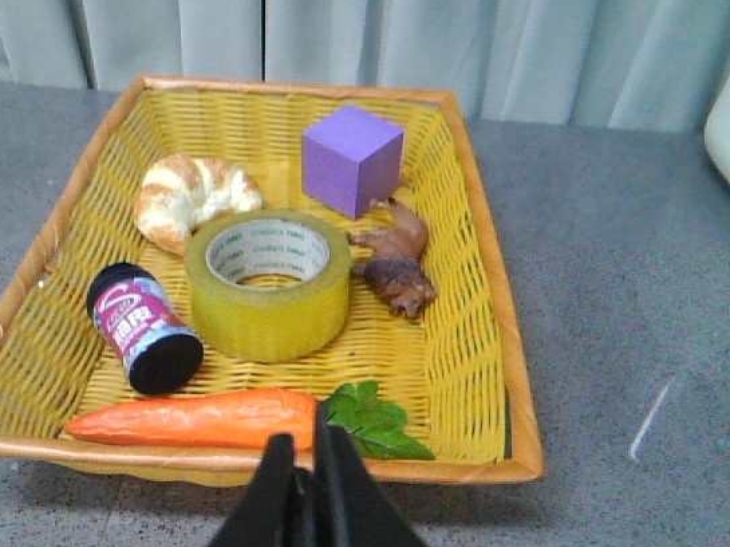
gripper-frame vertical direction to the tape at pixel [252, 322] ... Down
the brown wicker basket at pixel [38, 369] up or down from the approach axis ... Down
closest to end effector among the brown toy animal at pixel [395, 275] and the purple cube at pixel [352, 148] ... The brown toy animal
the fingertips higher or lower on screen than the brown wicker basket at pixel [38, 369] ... Lower
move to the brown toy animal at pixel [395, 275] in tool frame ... Right: 6 centimeters / down: 7 centimeters / forward: 34 centimeters
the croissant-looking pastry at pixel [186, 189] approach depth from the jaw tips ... 40 centimeters
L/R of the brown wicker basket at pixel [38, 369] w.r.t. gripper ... Left
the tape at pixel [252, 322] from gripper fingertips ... 29 centimeters
